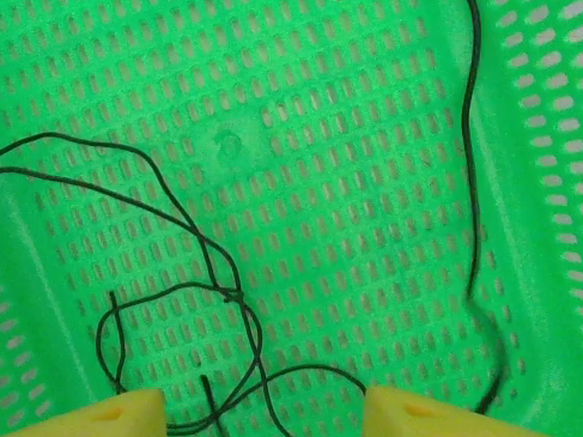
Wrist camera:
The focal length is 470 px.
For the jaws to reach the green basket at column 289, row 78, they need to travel 1.1 cm right, 4.7 cm up and 12.2 cm forward.
